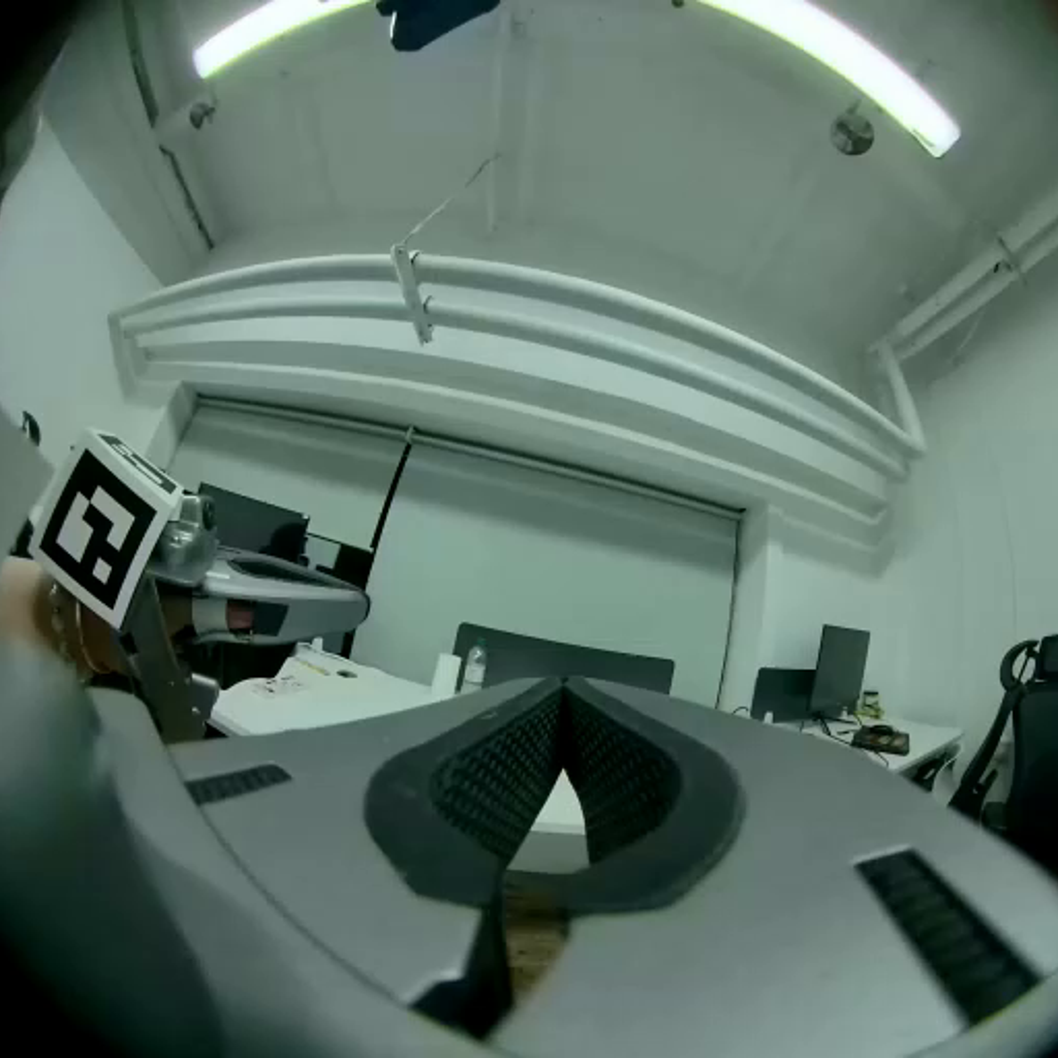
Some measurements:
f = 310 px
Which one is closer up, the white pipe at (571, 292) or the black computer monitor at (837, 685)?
the white pipe
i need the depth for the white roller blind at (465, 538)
about 134.1 cm
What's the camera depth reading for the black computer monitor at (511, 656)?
about 102.2 cm
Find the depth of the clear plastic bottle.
about 93.1 cm
